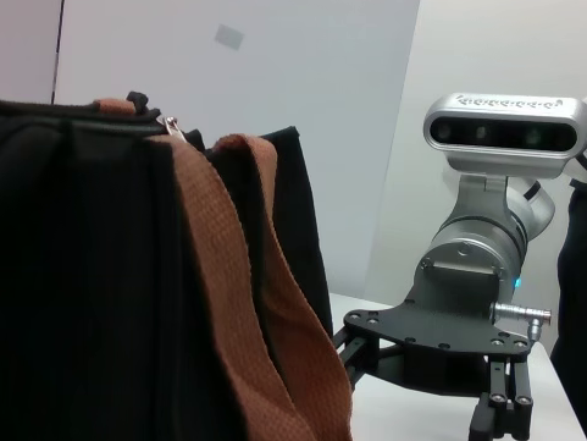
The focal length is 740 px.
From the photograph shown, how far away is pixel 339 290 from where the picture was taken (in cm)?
86.4

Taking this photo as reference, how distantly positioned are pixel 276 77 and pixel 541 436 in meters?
0.48

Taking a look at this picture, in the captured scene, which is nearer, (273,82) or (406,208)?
(273,82)

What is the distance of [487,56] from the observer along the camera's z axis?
1.78m

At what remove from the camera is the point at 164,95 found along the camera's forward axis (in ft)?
2.83

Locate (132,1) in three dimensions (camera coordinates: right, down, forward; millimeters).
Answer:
(-182, -247, 852)

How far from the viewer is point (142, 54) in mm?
859

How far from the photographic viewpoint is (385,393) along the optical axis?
55.7cm

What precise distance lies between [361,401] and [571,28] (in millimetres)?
1466

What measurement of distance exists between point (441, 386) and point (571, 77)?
157.5 centimetres

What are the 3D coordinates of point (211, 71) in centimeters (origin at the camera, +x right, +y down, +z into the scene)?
(-9.3, -16.9, 85.0)

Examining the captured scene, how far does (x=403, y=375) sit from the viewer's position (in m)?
0.36

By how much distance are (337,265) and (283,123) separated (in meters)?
0.17

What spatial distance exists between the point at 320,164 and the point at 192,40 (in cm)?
20.1

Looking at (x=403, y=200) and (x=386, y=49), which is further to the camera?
(x=403, y=200)

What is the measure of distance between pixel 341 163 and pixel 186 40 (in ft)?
0.73

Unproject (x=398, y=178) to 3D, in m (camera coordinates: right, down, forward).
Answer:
(0.247, -0.098, 1.750)

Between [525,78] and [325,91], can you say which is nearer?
[325,91]

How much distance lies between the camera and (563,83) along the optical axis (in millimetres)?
1754

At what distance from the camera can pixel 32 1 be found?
0.80 metres

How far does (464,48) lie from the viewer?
1.78m
